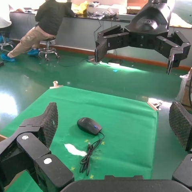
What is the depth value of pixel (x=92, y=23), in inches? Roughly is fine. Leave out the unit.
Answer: 126
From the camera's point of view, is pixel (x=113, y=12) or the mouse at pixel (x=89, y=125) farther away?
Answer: pixel (x=113, y=12)
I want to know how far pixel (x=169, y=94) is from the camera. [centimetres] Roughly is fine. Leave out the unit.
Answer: 241
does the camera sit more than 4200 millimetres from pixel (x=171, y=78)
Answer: No
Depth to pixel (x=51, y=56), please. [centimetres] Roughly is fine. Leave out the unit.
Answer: 352
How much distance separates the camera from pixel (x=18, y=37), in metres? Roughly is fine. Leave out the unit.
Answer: 3.90
